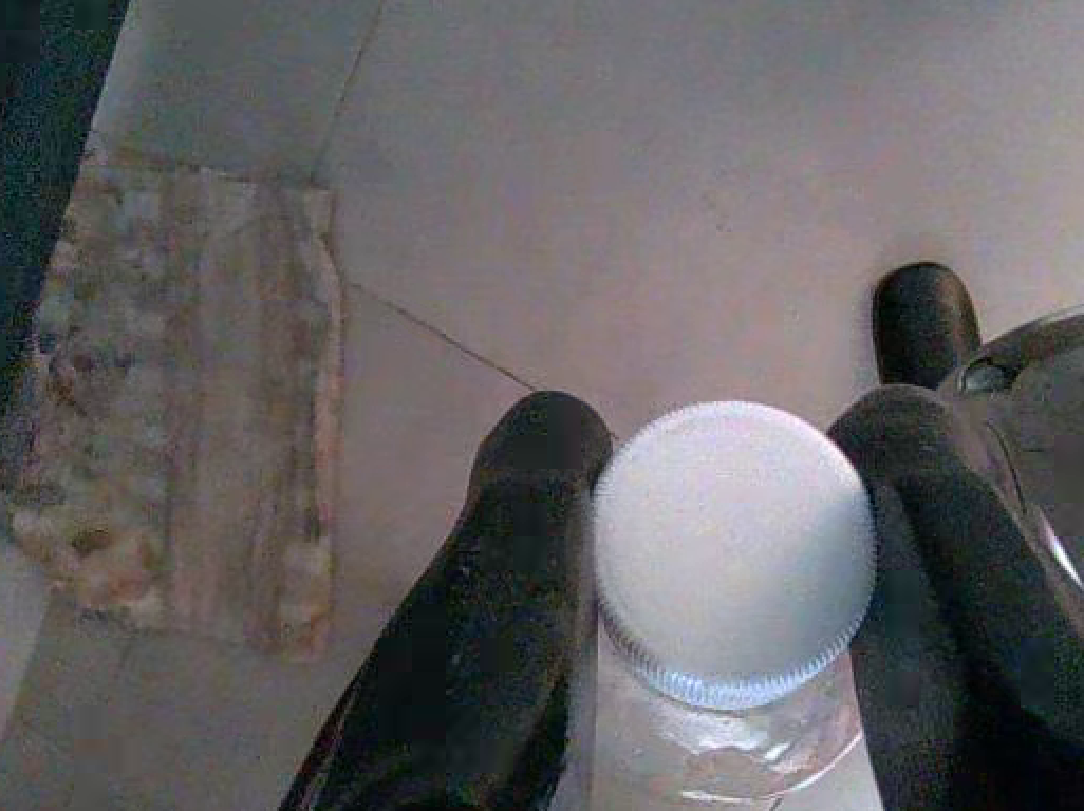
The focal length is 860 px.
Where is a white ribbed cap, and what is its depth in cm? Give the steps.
Location: (734, 552)
Edge pixels: (734, 402), (734, 708)
Size in pixels = 708 - 402 = 306 px
True size ~ 2.9 cm
Depth = focal length * true size / size in pixels = 860 * 2.9 / 306 = 8.2 cm
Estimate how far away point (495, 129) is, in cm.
63.6
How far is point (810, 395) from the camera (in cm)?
62.5
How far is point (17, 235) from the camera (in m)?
0.675
